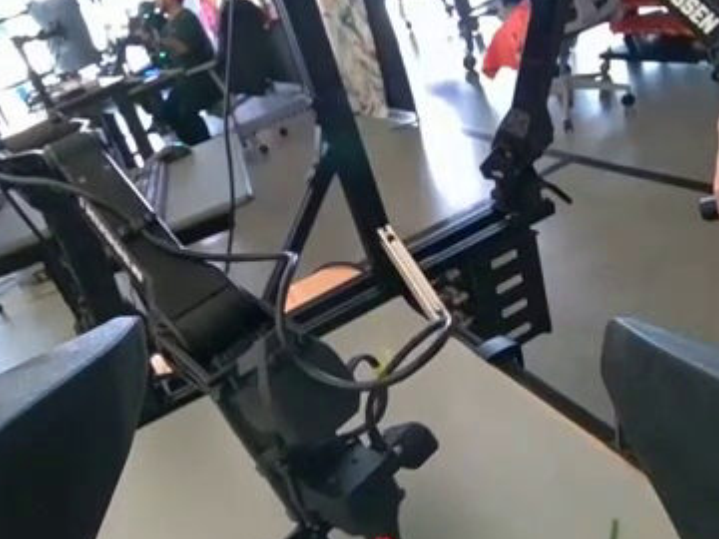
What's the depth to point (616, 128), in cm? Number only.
331.3
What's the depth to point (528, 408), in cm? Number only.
65.3
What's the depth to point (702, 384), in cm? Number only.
8.8
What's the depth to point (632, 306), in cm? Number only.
206.5
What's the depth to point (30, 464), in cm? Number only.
7.0
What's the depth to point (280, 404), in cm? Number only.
39.8
